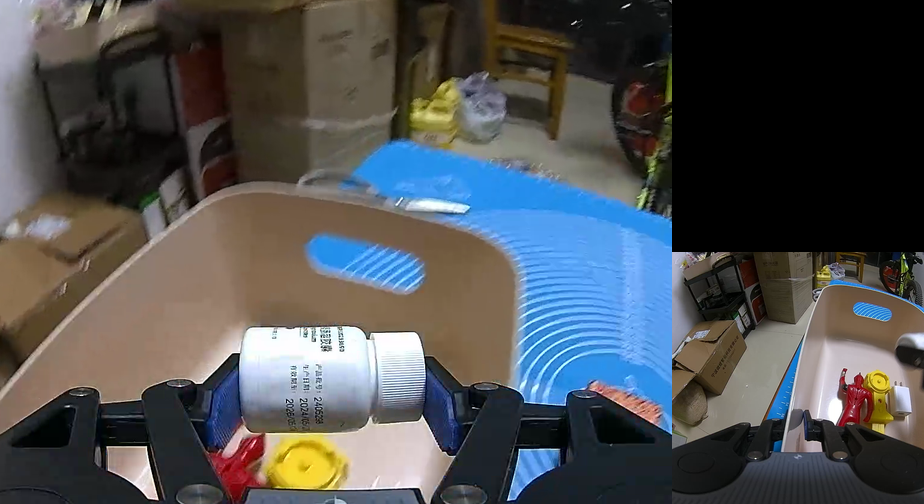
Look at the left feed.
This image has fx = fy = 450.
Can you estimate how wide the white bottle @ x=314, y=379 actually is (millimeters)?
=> around 30mm
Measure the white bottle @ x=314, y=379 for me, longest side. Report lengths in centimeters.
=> around 5.0cm
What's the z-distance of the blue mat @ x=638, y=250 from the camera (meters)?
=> around 0.422m
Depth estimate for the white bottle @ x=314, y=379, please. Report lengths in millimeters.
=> around 115mm
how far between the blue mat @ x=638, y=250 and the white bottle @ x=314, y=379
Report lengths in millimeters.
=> around 465mm
